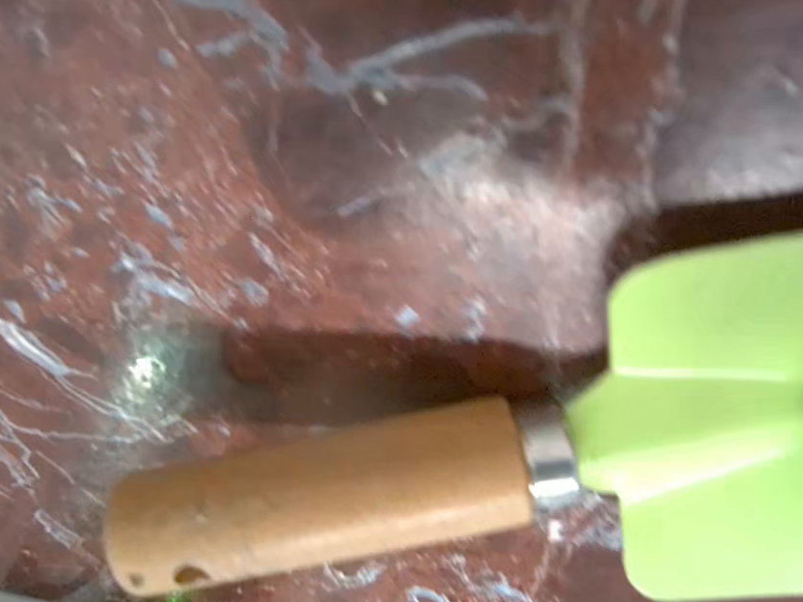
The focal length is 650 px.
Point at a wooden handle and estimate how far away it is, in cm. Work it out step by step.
Pixel: (421, 478)
Edge pixels: (105, 539), (522, 459)
Span in pixels = sqrt((522 - 105)^2 + (539 - 459)^2) = 425 px
Actual span: about 7.8 cm
Distance from the camera = focal length * actual span / span in pixels = 650 * 7.8 / 425 = 11.9 cm
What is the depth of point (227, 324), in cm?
13.2
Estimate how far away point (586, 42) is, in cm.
8.8
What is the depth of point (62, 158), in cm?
11.7
